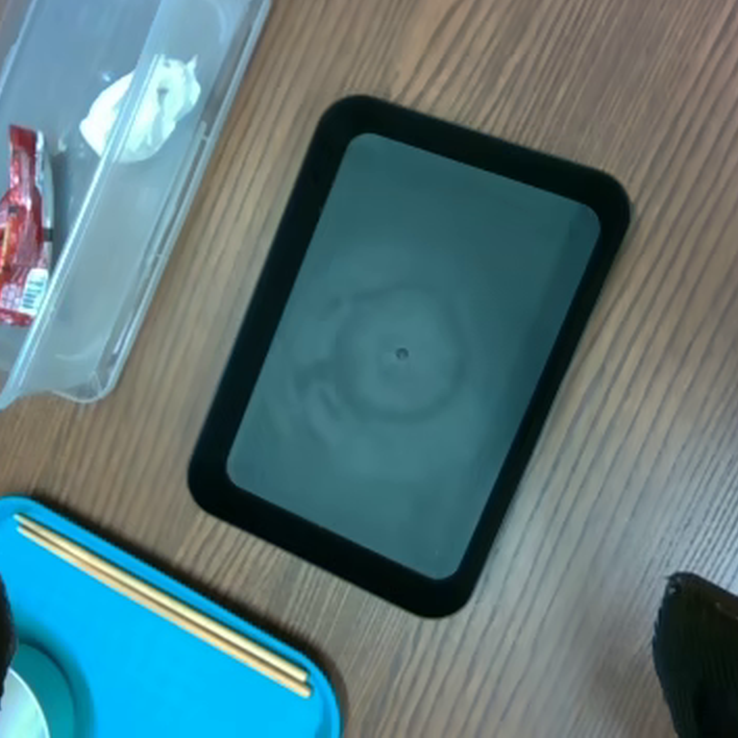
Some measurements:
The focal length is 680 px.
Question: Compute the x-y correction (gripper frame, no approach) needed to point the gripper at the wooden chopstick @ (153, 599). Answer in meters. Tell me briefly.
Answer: The gripper should go 0.124 m left and 0.272 m down.

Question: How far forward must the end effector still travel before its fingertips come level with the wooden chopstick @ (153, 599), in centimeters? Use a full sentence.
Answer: Along where the gripper points, the separation between its tips and the wooden chopstick @ (153, 599) is 28.3 cm.

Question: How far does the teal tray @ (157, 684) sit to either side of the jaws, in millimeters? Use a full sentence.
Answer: The horizontal offset in the image from the tool tip to the teal tray @ (157, 684) is 122 mm left.

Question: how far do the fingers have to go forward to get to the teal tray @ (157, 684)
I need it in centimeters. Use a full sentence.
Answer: Depth-wise, along the approach, the teal tray @ (157, 684) lies in front of the fingers by 26.1 cm.

